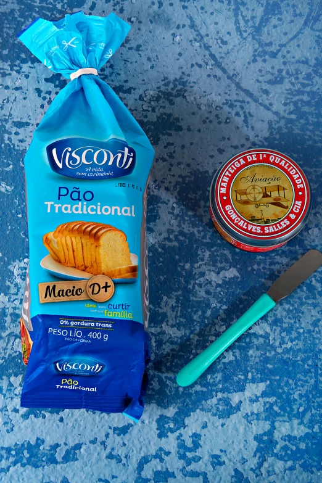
| the spot at (292, 7) compared to the blue plastic bread bag at (86, 231), nearer | blue plastic bread bag at (86, 231) |
| the round red butter tin at (259, 200) distance from lens (metres) | 0.604 |
| sensor-to-teal knife handle at (224, 340) distance (metres) | 0.615 |
